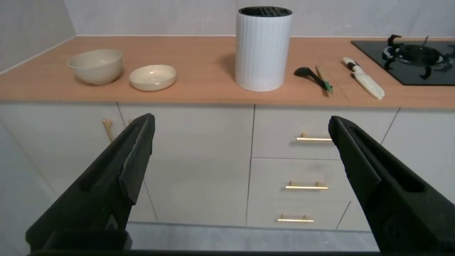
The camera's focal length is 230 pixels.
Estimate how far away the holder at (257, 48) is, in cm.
57.3
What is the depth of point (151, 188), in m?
0.885
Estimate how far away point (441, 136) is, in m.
0.672
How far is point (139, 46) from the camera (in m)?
0.952
